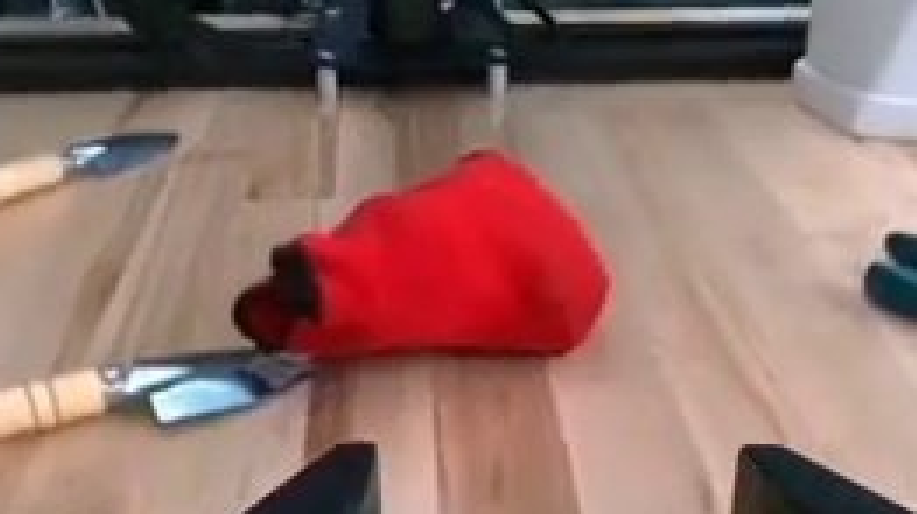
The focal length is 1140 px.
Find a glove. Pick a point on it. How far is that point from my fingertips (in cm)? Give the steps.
Where the fingertips would meet: at (580, 481), depth ≈ 10.9 cm
Glove: at (460, 267), depth ≈ 40.8 cm
Forward = object depth - fingertip depth = 40.8 - 10.9 = 29.9 cm
Right of the fingertips ≈ -1.4 cm
Down from the fingertips ≈ -2.6 cm
Straight-line distance = √(forward² + right² + down²) = √(29.9² + (-1.4)² + (-2.6)²) = 30.0 cm
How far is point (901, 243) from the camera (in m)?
0.48
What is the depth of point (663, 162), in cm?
61.1
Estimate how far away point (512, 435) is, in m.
0.39
